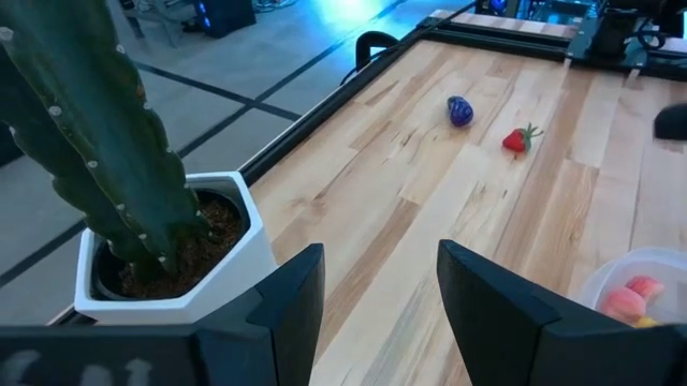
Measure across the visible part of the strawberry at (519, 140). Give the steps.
Physical span ≈ 4.4 cm
Edges: (512, 150), (531, 126)
Span in pixels = √((531 - 512)² + (150 - 126)²) = 31 px
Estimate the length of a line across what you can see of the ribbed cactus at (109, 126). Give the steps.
Physical span ≈ 6.1 cm
Edges: (39, 161), (149, 108)
Span in pixels = √((149 - 39)² + (161 - 108)²) = 122 px
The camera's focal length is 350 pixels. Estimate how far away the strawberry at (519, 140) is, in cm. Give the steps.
Distance from the camera = focal length × physical span / span in pixels = 350 × 4.4 / 31 = 49.7 cm
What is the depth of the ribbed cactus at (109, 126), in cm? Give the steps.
Distance from the camera = focal length × physical span / span in pixels = 350 × 6.1 / 122 = 17.5 cm
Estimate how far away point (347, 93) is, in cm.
64.8
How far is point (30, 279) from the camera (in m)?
1.450
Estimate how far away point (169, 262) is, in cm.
24.4
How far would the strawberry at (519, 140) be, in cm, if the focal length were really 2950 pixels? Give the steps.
Distance from the camera = focal length × physical span / span in pixels = 2950 × 4.4 / 31 = 418.7 cm
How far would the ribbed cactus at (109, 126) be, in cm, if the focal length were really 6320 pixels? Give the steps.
Distance from the camera = focal length × physical span / span in pixels = 6320 × 6.1 / 122 = 316.0 cm
